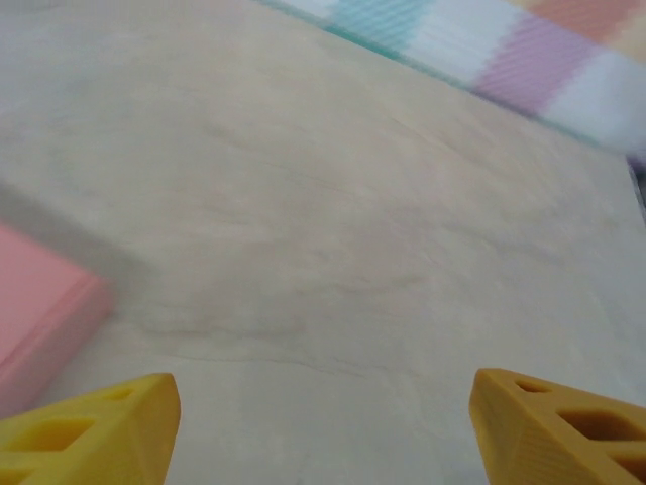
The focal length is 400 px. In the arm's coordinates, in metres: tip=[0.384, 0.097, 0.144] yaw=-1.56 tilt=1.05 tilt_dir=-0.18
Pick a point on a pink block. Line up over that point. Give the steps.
Pink block: pixel (40, 314)
Going straight down, the gripper lands at: (240, 446)
Offset right in the image: about -0.095 m
Offset up in the image: about 0.044 m
Image right, in the arm's axes = (cos(yaw), sin(yaw)) = (cos(-1.56), sin(-1.56)) = (0.011, -1.000)
Image up, in the arm's axes = (-sin(yaw), cos(yaw)) = (1.000, 0.011)
Move = offset right * image right + offset up * image up = -0.095 * (0.011, -1.000) + 0.044 * (1.000, 0.011) = (0.043, 0.095) m
New position = tip + move = (0.384, 0.097) + (0.043, 0.095) = (0.427, 0.192) m
Length of the move = sqrt(0.043^2 + 0.095^2) = 0.104 m
Already lined up (within 0.02 m)? 0.104 >= 0.02, so no
